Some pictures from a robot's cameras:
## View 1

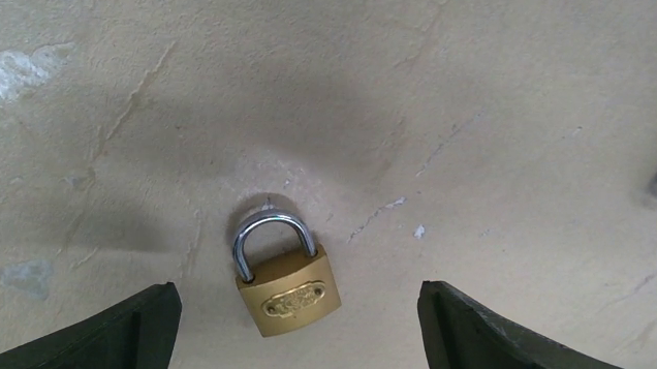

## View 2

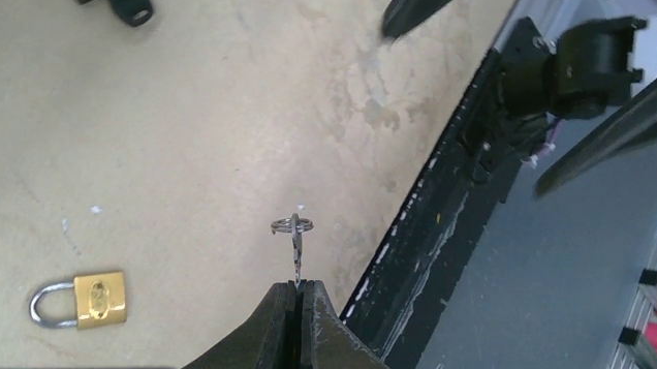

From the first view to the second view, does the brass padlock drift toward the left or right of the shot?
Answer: Left.
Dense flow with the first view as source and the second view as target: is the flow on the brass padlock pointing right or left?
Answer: Left.
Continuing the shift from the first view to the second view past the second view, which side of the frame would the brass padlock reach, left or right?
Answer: Left.
